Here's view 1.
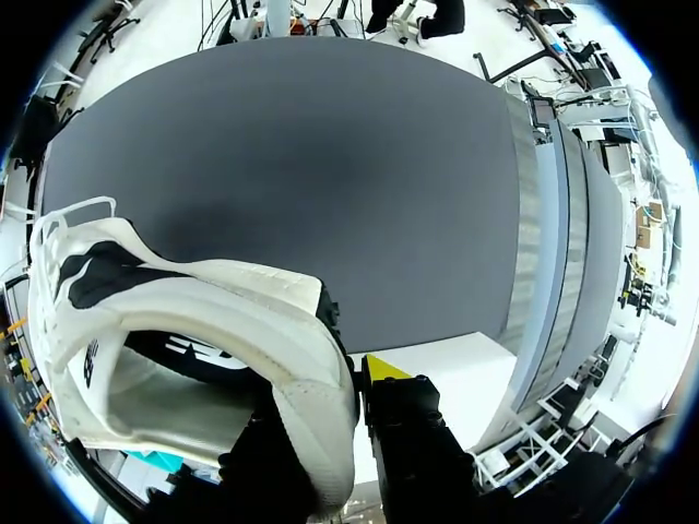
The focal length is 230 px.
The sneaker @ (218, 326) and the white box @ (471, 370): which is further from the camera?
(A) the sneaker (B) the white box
(B)
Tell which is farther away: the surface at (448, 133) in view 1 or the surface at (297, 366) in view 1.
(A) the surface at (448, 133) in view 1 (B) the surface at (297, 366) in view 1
(A)
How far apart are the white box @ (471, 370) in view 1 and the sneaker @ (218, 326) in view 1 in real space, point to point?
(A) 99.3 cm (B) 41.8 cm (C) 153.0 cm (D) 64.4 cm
(B)
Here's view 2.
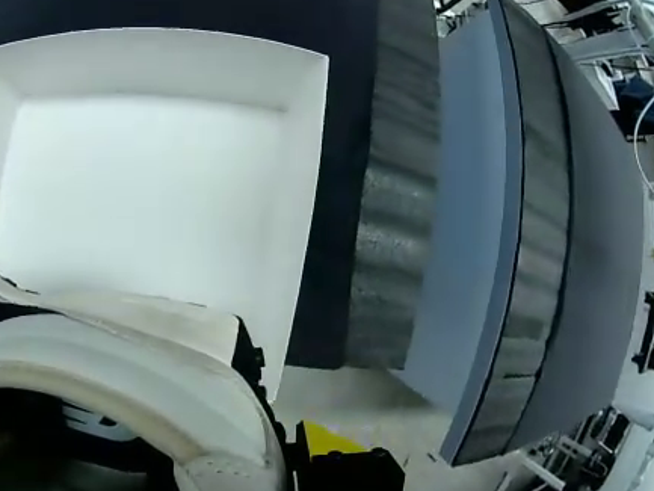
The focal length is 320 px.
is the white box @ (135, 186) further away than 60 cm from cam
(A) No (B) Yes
(A)
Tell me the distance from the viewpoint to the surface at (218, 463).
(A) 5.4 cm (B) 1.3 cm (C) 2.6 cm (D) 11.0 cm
(A)
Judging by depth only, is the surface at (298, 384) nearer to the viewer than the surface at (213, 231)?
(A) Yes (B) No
(B)
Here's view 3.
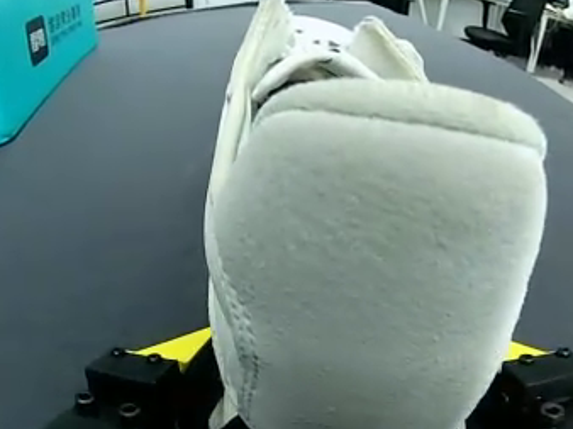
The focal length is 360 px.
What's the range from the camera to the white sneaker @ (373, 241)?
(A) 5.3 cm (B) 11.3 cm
(A)
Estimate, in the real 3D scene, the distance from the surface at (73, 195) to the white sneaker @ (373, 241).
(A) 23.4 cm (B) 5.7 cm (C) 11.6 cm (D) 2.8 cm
(A)
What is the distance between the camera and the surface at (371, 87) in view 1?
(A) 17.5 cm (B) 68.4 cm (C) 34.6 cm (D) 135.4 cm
(C)
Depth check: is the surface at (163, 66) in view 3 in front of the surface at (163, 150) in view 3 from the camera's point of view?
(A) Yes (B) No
(B)
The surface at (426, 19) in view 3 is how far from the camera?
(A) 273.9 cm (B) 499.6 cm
(A)
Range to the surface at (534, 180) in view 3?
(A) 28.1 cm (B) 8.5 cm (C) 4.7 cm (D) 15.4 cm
(C)
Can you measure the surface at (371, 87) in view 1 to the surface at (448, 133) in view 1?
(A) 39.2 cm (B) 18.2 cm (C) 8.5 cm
(B)
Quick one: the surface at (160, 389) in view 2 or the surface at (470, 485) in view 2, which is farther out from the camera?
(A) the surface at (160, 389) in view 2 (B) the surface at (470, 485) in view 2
(B)
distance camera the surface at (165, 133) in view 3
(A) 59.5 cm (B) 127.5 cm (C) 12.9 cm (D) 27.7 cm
(D)
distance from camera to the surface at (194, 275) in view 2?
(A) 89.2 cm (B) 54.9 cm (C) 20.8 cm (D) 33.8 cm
(D)
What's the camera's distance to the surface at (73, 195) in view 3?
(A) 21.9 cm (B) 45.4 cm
(A)
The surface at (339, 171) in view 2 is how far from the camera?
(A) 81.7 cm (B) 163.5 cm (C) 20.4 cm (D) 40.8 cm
(D)
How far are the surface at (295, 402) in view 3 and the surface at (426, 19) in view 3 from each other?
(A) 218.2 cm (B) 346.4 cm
(B)
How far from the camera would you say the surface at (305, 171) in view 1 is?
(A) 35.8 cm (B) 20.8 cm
(A)
